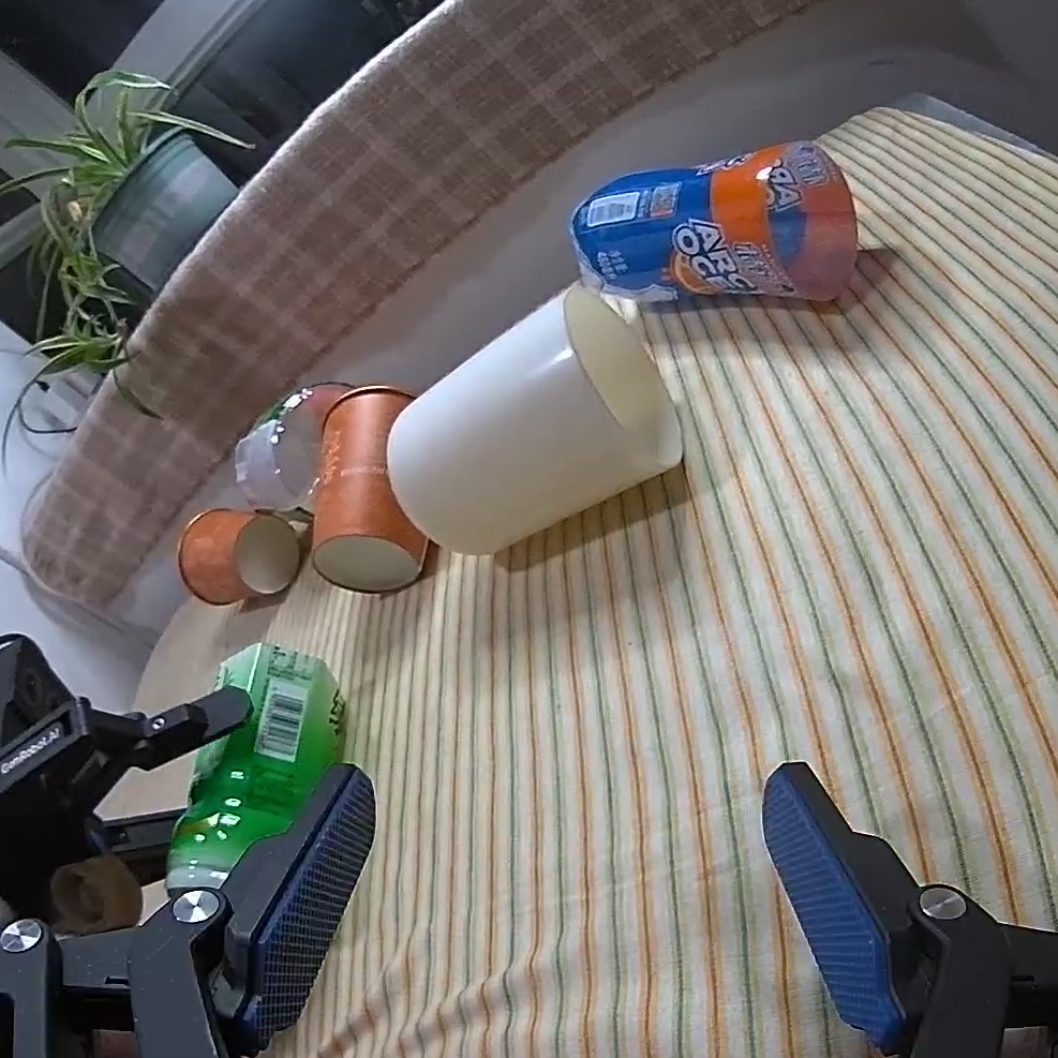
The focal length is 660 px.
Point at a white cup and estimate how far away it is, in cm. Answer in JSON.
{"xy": [561, 411], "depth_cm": 20.0}
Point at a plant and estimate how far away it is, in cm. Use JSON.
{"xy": [127, 125], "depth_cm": 36.4}
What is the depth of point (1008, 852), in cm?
11.2
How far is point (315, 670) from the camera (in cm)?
27.6
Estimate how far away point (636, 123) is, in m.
0.337
